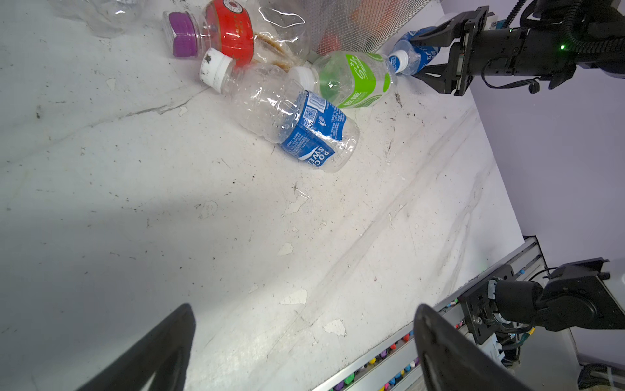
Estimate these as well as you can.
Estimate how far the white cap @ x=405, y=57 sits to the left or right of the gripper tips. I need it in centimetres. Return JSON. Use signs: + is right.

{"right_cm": 15.9}

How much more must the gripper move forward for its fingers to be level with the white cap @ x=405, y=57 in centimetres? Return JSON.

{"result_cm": 33.2}

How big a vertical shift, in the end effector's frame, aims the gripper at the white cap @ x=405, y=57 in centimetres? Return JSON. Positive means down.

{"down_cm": -11.0}

